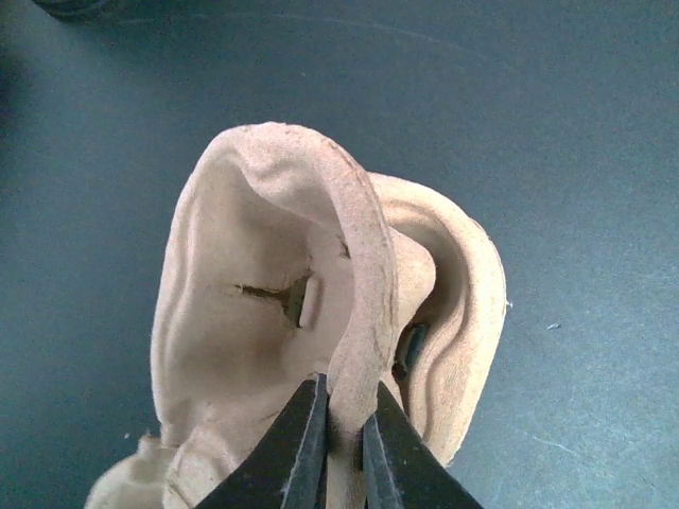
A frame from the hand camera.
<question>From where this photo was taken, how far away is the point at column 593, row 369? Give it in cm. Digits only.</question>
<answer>16.5</answer>
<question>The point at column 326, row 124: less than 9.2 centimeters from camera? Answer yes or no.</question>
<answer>no</answer>
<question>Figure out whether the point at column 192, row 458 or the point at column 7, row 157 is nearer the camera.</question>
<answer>point at column 192, row 458</answer>
